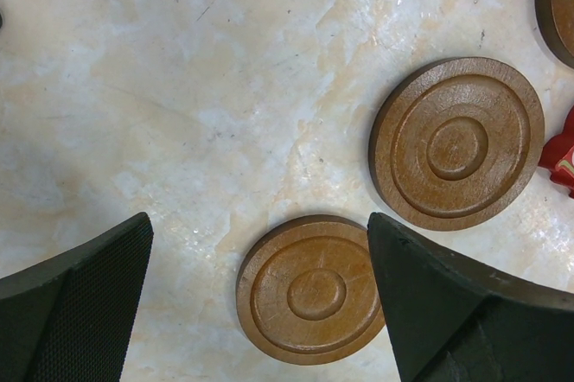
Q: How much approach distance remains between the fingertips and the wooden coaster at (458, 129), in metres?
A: 0.089 m
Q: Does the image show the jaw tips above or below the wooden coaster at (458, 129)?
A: below
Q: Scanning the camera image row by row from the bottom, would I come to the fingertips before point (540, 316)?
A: no
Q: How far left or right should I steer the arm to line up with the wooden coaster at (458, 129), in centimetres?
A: right 12.4 cm
